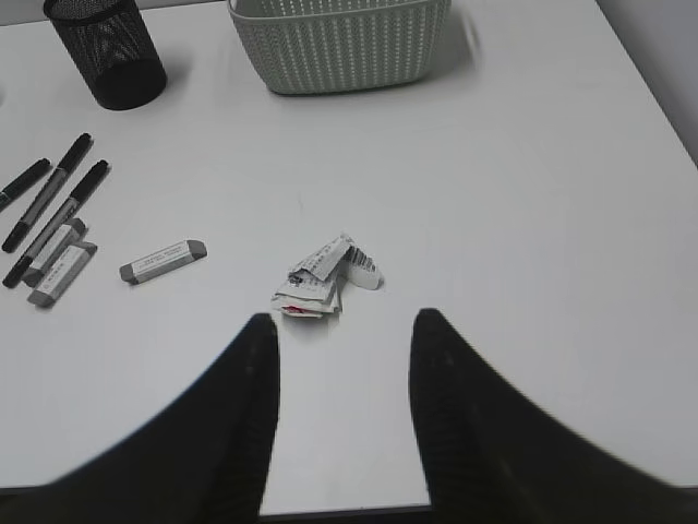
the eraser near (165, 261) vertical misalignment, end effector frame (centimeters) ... down: 10.1
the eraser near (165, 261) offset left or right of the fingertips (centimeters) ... left: 12.7
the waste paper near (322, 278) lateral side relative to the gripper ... left
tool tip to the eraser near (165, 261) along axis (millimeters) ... 253
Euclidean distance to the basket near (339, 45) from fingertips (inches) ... 15.2
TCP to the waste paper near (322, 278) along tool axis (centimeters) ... 21.3
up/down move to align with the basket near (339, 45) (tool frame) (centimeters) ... up: 3.6
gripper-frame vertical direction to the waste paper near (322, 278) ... down
